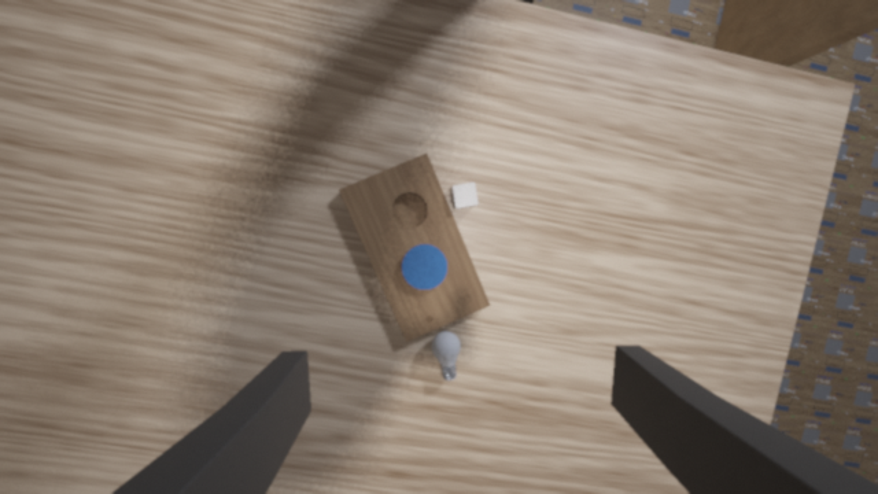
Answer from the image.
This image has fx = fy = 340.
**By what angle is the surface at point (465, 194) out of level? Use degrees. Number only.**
0

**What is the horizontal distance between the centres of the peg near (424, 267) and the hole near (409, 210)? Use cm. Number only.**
6.5

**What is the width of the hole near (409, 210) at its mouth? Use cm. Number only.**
4.0

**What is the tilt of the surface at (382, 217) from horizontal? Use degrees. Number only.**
0

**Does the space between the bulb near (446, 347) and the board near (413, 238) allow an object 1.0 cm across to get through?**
Nope.

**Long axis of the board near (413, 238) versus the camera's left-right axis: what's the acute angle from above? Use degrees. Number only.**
67

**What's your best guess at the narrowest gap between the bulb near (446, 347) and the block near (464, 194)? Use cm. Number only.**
14.1

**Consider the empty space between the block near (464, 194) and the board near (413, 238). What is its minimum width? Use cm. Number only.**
0.5

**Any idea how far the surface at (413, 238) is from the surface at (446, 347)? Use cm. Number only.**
12.7

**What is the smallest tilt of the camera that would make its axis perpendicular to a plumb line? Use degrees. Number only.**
85

